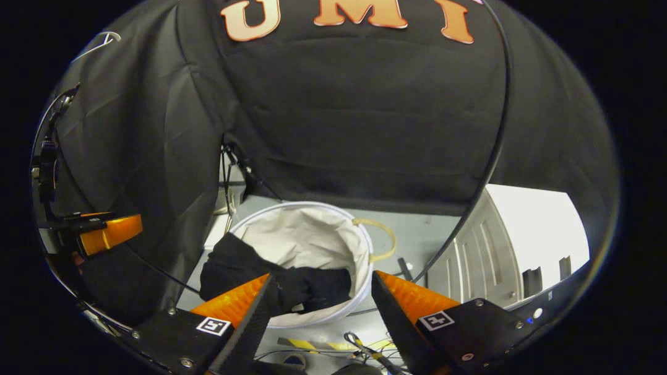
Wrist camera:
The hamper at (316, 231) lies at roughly 645 millimeters from the camera.
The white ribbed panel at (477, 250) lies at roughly 473 millimeters from the camera.
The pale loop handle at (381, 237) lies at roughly 1115 millimeters from the camera.
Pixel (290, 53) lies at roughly 638 millimeters from the camera.
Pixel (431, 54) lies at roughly 554 millimeters from the camera.
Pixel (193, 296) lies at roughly 773 millimeters from the camera.
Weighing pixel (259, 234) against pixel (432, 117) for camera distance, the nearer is pixel (259, 234).
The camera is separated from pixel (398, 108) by 761 millimeters.
